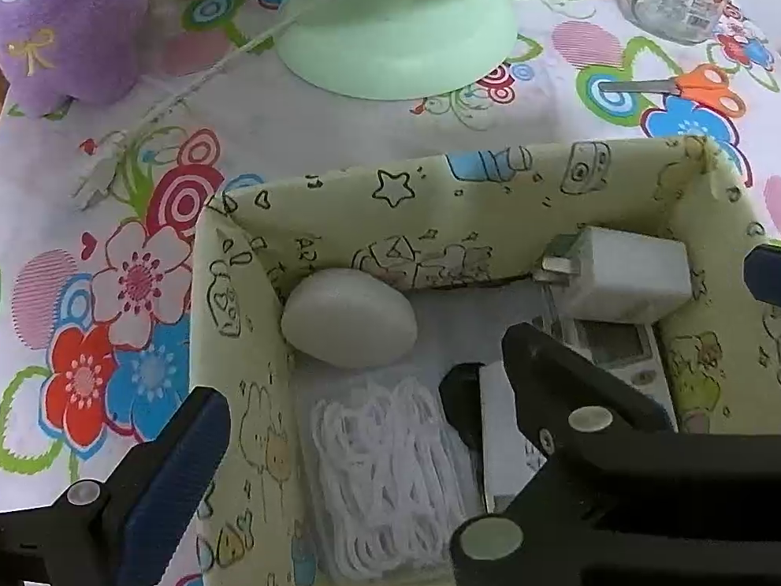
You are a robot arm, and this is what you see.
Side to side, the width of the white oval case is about 55 mm.
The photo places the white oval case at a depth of 180 mm.
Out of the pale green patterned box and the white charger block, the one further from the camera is the white charger block.
